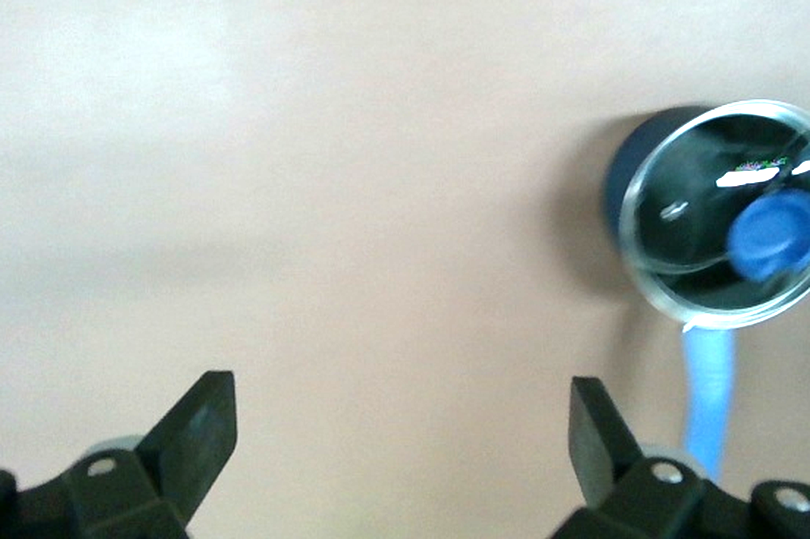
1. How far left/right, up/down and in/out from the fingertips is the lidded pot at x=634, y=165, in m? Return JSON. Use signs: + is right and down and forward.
{"right_m": 0.159, "down_m": -0.059, "forward_m": 0.277}
